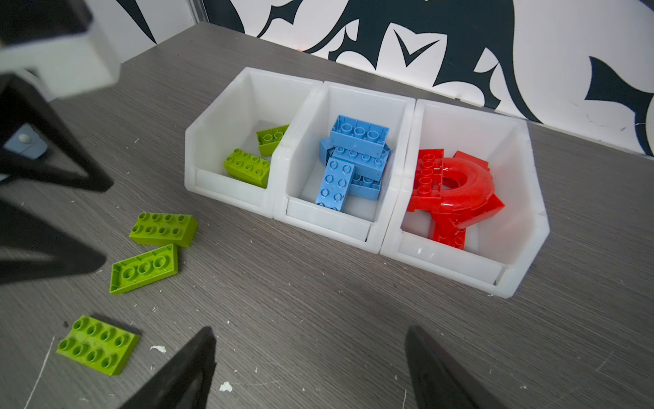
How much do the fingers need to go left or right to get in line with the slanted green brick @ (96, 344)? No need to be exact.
To line the gripper up with the slanted green brick @ (96, 344), it needs to move 20 centimetres to the left.

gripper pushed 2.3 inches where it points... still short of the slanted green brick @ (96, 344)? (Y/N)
Y

